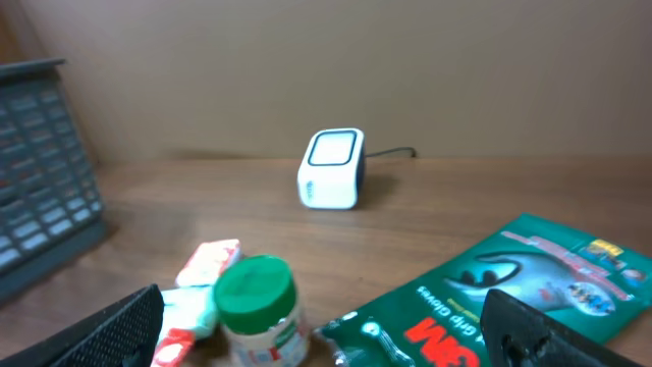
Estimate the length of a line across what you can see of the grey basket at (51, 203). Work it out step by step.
Physical size: about 31.0 cm
Edges: (52, 59), (52, 269)
Size in the image = 269 - 59 = 210 px
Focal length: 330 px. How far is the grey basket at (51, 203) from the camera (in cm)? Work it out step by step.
Distance from the camera = focal length * physical size / size in the image = 330 * 31.0 / 210 = 48.7 cm
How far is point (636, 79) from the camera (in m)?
0.449
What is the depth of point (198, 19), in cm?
64.9
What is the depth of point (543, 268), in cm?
30.7
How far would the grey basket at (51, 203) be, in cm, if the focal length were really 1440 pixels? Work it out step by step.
Distance from the camera = focal length * physical size / size in the image = 1440 * 31.0 / 210 = 212.6 cm
